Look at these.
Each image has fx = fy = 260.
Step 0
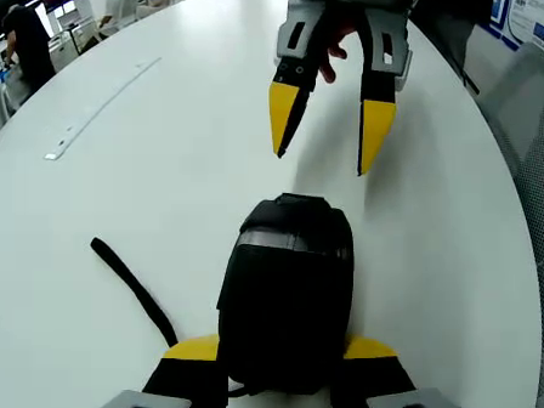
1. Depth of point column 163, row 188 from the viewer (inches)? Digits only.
8.6
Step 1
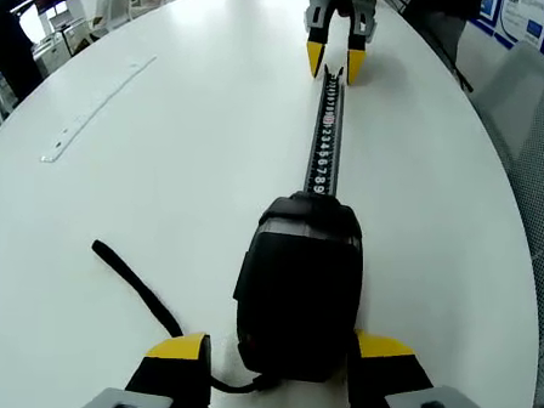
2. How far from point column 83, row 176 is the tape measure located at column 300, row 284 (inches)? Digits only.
11.6
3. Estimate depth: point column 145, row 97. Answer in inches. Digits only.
13.0
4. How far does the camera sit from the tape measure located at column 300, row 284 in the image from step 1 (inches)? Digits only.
3.1
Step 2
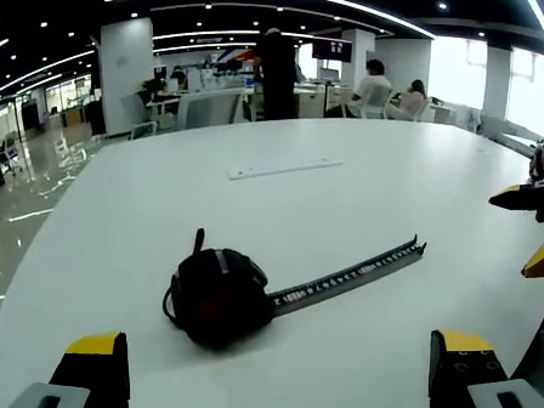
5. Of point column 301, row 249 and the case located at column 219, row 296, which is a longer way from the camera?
point column 301, row 249
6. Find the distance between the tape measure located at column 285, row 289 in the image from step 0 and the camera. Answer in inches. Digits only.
3.1
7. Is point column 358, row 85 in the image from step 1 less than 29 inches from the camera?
Yes.
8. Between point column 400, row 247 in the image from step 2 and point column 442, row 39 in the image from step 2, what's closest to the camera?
point column 400, row 247 in the image from step 2
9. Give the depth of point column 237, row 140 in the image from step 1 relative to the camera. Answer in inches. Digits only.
10.1
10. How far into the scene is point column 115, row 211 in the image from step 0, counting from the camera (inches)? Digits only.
8.2
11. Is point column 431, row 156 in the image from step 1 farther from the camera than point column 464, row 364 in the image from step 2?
Yes.
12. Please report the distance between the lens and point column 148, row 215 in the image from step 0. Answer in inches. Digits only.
8.0
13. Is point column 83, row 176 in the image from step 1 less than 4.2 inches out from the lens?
No.
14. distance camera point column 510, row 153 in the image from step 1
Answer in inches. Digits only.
10.1
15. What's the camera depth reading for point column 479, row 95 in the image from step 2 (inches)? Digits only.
143.1
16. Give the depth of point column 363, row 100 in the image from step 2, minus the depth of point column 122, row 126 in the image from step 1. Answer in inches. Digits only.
95.8
